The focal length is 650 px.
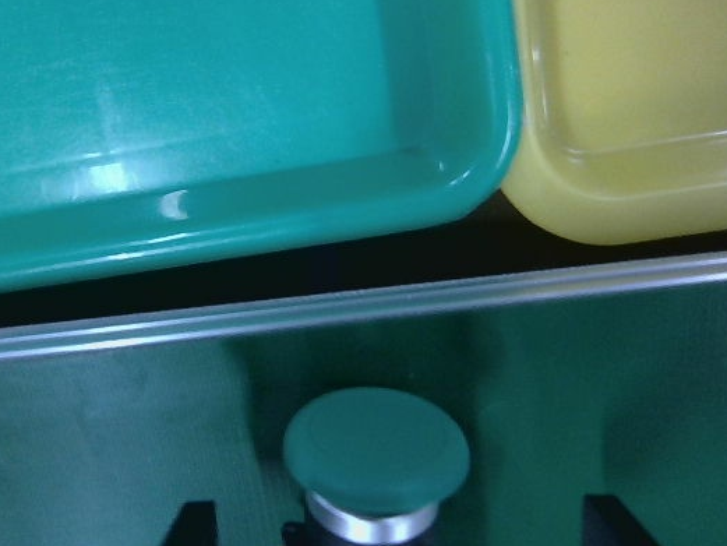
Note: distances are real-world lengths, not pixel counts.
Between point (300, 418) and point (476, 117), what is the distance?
9.3 cm

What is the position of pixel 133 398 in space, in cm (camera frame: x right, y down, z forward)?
(-5.5, 3.0, 15.3)

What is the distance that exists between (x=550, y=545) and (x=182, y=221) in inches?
5.23

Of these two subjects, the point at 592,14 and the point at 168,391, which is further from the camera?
the point at 592,14

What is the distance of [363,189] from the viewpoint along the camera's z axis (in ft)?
0.615

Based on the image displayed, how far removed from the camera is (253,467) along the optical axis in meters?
0.156

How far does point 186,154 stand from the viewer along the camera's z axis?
20.5 centimetres

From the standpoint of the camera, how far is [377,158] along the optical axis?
201mm

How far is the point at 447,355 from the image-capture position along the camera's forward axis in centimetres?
15.0

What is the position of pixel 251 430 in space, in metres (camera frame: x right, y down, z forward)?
(-0.027, 0.038, 0.154)

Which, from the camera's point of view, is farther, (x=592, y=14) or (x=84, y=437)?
(x=592, y=14)

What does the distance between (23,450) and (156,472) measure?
0.033m

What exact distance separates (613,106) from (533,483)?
11.9 centimetres

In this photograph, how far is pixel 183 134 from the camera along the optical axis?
20.4 cm

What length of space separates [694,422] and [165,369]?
124 millimetres

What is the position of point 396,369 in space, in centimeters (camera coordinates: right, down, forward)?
(0.8, 2.2, 15.1)

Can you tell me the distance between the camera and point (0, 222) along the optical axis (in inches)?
8.21

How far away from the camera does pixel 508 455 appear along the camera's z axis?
0.155m

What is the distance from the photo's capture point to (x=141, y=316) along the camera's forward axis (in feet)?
0.549

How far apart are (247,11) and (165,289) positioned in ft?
0.293

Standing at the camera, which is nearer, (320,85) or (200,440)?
(200,440)
